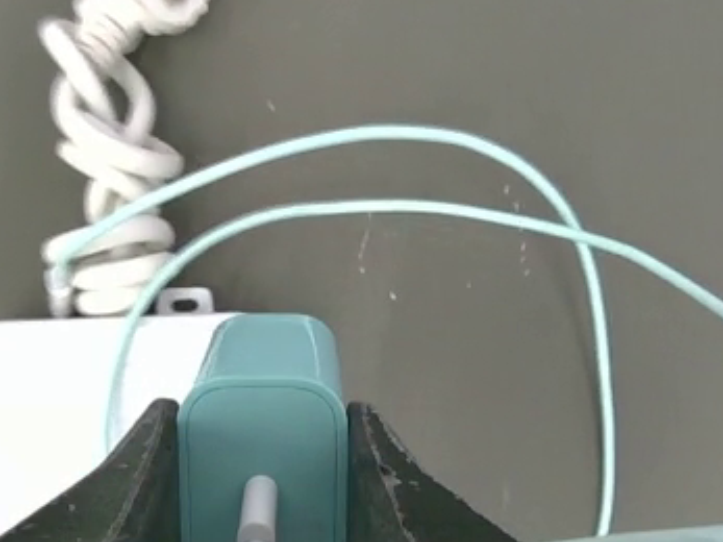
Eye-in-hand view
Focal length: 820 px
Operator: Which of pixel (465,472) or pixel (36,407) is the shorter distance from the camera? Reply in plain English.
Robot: Looking at pixel (465,472) and pixel (36,407), the camera sits closer to pixel (36,407).
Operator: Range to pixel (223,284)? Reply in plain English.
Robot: The estimated depth of pixel (223,284) from the camera is 24.3 cm.
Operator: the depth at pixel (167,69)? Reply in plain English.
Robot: Pixel (167,69) sits 24.6 cm from the camera.
